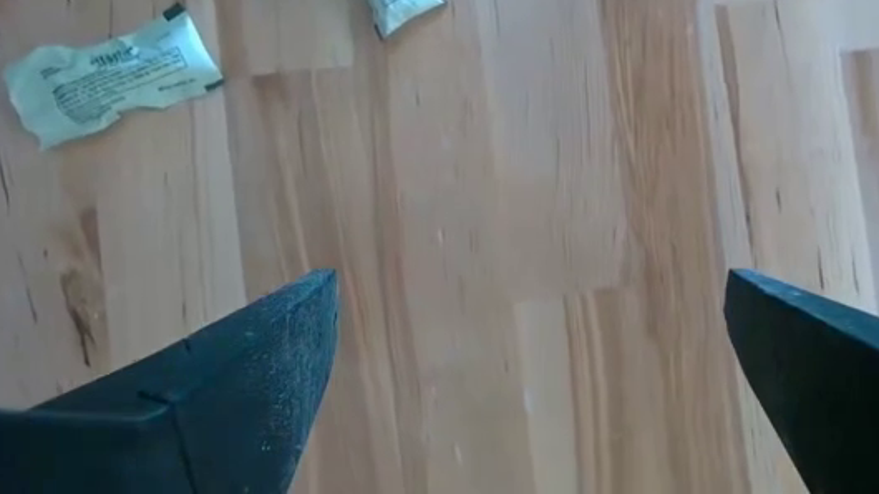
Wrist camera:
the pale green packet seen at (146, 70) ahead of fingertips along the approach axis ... 78 mm
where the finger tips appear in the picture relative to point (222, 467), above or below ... above
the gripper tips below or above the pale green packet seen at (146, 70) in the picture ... below
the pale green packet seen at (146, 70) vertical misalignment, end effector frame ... 34 mm up
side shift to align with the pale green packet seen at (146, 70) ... 120 mm left
